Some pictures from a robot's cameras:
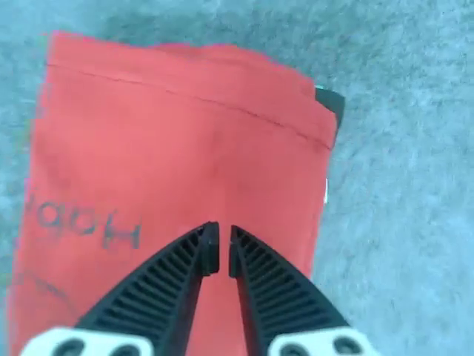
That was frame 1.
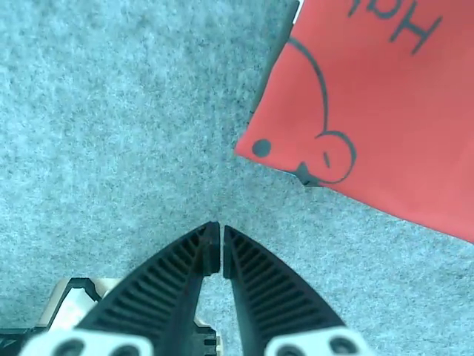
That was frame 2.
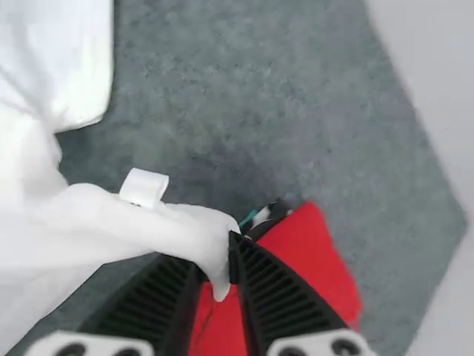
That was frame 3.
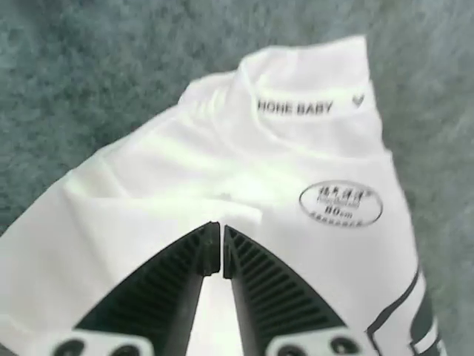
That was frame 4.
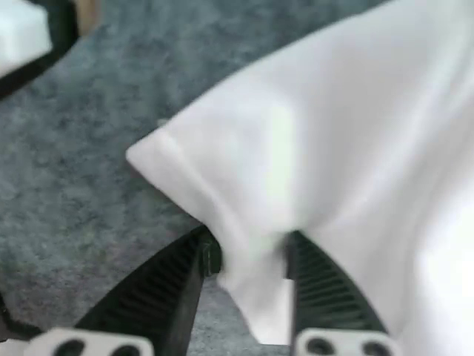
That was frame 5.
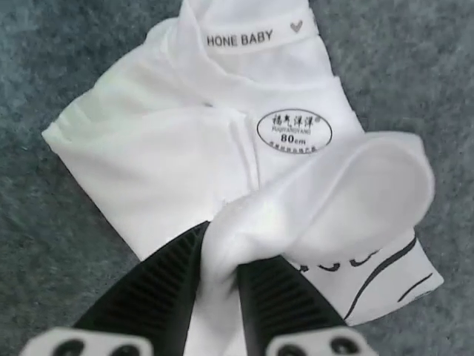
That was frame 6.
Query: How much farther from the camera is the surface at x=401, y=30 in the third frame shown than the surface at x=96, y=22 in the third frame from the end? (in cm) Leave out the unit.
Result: 24.2
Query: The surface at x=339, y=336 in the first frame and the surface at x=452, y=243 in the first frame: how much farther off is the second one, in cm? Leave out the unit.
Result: 19.1
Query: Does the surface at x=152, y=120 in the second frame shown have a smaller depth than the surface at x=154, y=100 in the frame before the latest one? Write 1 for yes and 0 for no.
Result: 0
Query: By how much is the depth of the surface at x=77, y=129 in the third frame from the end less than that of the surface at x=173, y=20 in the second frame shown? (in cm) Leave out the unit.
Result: 5.0
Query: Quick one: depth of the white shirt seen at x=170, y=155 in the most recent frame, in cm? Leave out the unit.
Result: 14.3
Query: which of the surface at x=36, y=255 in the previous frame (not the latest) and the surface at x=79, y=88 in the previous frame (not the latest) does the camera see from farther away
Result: surface at x=36, y=255 in the previous frame (not the latest)
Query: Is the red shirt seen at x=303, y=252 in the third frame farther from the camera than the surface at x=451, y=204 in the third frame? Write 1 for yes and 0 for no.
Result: 0
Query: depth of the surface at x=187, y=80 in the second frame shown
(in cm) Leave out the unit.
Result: 20.5
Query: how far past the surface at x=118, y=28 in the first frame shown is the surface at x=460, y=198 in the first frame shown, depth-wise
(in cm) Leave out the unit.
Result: 5.9
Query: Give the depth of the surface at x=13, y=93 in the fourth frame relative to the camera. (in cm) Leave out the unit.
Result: 13.5
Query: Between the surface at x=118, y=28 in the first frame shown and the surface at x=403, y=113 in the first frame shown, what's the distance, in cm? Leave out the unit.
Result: 20.0
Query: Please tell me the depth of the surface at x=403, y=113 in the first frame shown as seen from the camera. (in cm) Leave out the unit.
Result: 24.3
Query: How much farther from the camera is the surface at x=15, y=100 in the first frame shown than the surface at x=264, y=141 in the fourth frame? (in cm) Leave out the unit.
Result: 5.8
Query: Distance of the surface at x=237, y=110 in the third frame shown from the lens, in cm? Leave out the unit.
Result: 28.0
